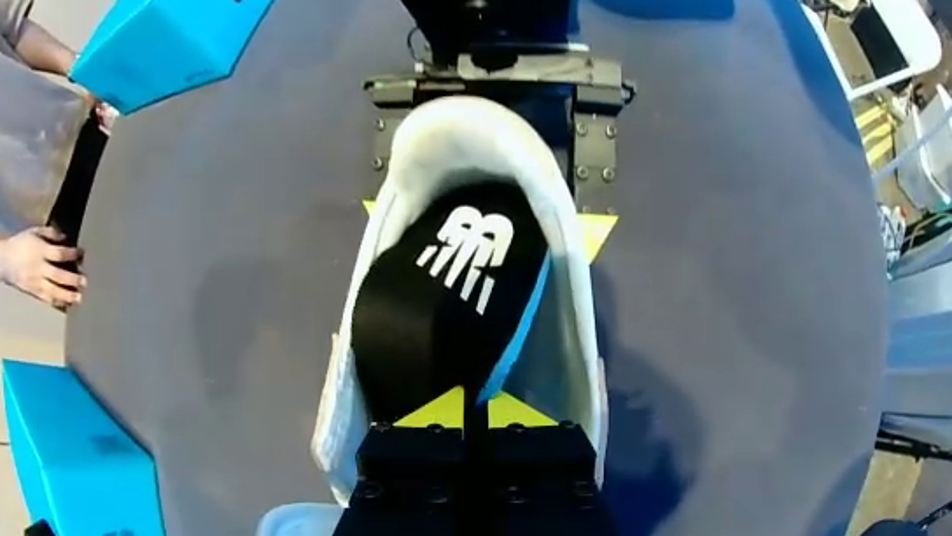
Would the black insole be too wide to fit between fingers spread 3 inches apart?

No.

As seen in the frame, should the white shoe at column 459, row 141 be carried up or down to reach the black insole?

Down.

